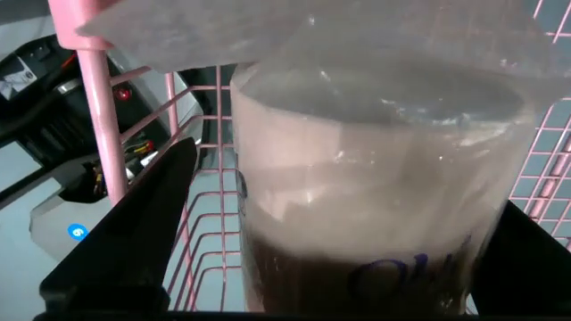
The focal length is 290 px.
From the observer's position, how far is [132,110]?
59.8 centimetres

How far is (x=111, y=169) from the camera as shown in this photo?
0.101 meters

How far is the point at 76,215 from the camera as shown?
0.674 m

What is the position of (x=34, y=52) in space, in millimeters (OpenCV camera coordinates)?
(-484, -207, 555)

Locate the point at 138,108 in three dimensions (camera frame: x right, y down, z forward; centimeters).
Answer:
(-30.3, -10.6, 59.7)

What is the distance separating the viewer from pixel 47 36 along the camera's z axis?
0.543 meters

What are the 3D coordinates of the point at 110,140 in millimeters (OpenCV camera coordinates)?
(-59, -7, 98)

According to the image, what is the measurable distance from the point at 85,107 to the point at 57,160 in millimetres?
124

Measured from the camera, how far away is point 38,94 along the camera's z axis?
58.3 centimetres

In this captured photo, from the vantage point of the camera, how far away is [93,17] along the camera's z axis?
0.274ft

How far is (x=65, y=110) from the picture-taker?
1.926 ft

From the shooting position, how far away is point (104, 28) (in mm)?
87

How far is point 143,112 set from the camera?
603mm

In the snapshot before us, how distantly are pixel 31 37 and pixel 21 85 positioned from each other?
0.116m

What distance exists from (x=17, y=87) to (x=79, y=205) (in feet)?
0.898
